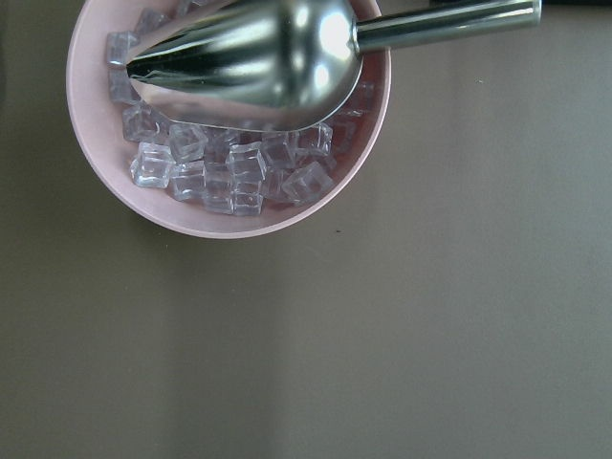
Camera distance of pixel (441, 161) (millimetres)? 352 mm
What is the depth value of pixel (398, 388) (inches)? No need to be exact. 14 in
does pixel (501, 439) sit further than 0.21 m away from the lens Yes
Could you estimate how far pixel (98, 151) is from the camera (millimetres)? 280 mm
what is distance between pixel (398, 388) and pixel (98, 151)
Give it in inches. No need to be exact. 11 in
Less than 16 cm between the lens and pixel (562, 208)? No
